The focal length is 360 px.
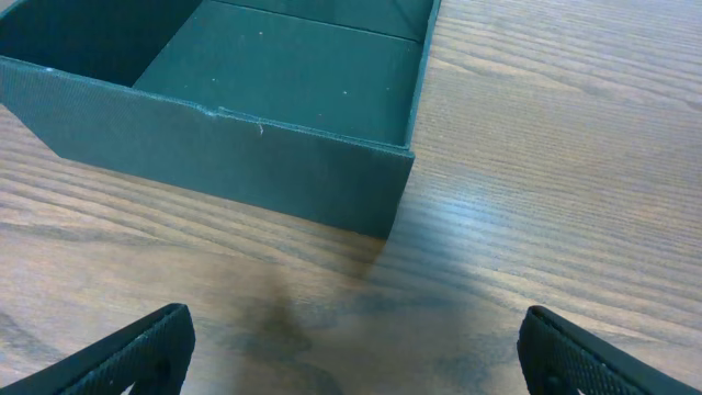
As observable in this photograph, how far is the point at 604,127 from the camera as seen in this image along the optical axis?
10.06 inches

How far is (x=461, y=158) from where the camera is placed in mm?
234

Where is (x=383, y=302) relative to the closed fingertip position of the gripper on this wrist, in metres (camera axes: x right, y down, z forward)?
(0.016, 0.020, 0.089)

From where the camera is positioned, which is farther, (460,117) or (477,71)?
(477,71)

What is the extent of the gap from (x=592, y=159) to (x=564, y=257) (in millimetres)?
82

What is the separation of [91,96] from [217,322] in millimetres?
116

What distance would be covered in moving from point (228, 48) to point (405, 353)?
24.9 centimetres

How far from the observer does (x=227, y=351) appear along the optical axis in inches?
6.65

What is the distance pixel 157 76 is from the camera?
0.255m

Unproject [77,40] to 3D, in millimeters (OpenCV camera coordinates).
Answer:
(-154, -88, 196)

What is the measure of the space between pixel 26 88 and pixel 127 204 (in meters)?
0.073

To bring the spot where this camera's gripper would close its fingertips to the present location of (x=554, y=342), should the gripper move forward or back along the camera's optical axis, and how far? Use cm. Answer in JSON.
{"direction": "back", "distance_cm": 1.7}

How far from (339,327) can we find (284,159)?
87mm

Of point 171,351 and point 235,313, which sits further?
point 235,313

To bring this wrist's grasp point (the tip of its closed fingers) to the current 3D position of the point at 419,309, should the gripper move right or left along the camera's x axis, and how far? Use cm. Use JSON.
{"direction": "right", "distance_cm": 3.5}

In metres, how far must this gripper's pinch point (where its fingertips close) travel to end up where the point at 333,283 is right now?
0.094

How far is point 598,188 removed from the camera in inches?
8.97

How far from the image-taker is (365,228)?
195 millimetres

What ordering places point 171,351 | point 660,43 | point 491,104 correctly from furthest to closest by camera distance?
point 660,43
point 491,104
point 171,351

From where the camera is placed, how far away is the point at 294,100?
252 millimetres

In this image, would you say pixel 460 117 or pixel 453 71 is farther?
pixel 453 71

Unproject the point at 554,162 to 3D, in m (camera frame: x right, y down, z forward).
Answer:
(0.134, -0.024, 0.237)

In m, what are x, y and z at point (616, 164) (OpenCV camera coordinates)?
(0.178, -0.023, 0.239)

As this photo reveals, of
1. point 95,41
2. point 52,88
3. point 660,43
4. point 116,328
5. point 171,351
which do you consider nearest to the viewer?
point 171,351

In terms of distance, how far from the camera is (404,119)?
0.248m

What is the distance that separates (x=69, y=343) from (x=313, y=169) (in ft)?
0.471

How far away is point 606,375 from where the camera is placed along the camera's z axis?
0.207ft
